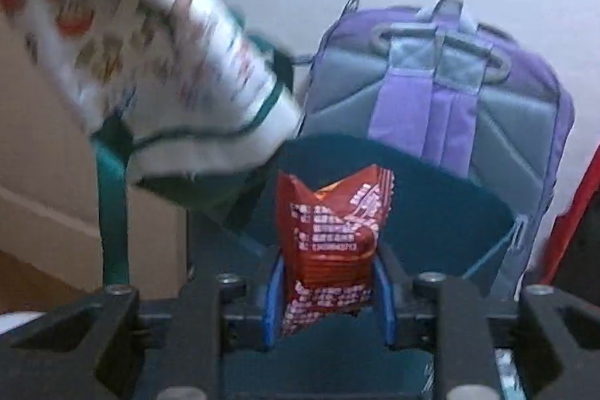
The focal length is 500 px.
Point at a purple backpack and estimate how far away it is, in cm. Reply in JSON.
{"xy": [430, 82], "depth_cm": 50.5}
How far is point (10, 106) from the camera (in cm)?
97.2
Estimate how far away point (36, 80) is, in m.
0.93
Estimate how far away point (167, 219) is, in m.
0.95
